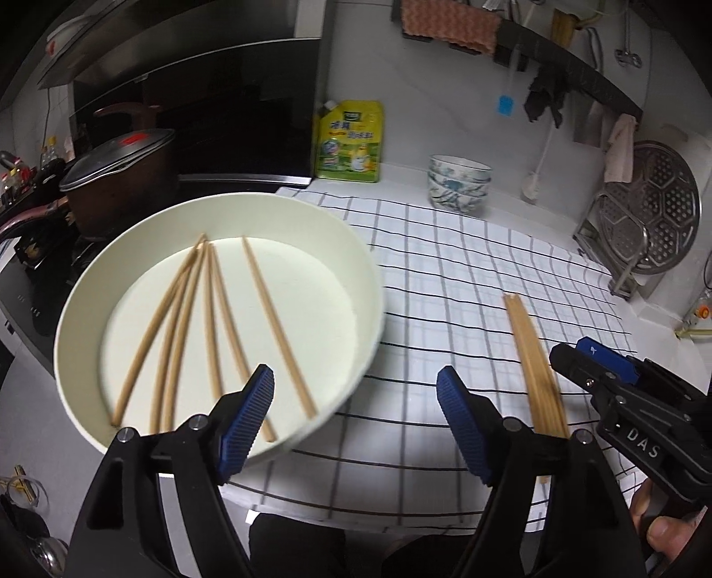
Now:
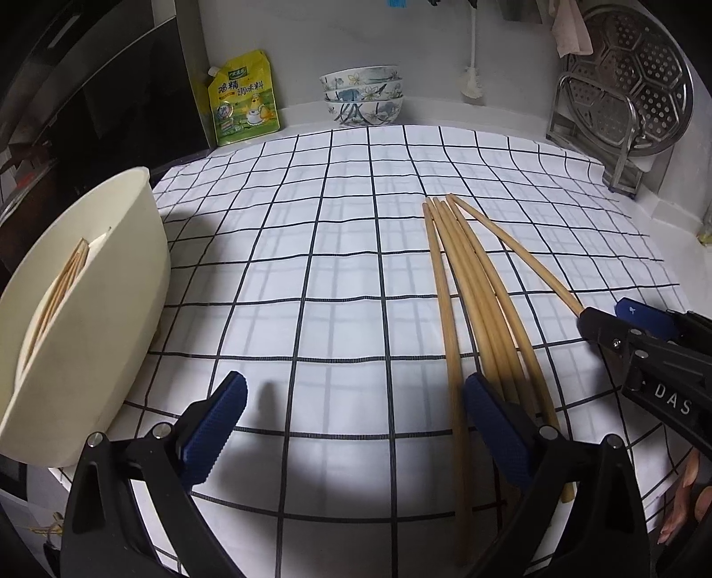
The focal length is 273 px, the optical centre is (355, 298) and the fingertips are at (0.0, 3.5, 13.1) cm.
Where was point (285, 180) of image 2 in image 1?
[408, 249]
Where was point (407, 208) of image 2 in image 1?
[494, 300]
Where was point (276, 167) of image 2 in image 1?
[396, 231]
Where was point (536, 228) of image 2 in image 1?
[560, 324]
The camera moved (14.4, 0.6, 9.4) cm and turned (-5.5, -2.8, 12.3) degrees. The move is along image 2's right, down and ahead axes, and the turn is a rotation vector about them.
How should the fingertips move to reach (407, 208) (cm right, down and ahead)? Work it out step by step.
In image 1: (494, 300)
Lens distortion: too large to triangulate
Depth by eye ≈ 21.0 cm
Right of the camera ≈ 4.2 cm
Down from the camera ≈ -7.2 cm
Offset = (right, down, depth) - fingertips = (4.2, -7.2, 21.0) - (0.0, 3.5, 13.1) = (4.2, -10.7, 7.9) cm
Would the fingertips close on that exact spot? no
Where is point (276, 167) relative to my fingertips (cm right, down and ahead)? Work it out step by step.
In image 1: (396, 231)
Lens distortion: too large to triangulate
Depth by eye ≈ 28.2 cm
Right of the camera ≈ -9.3 cm
Down from the camera ≈ -15.2 cm
Offset = (right, down, depth) - fingertips = (-9.3, -15.2, 28.2) - (0.0, 3.5, 13.1) = (-9.3, -18.7, 15.1) cm
Would the fingertips close on that exact spot? no
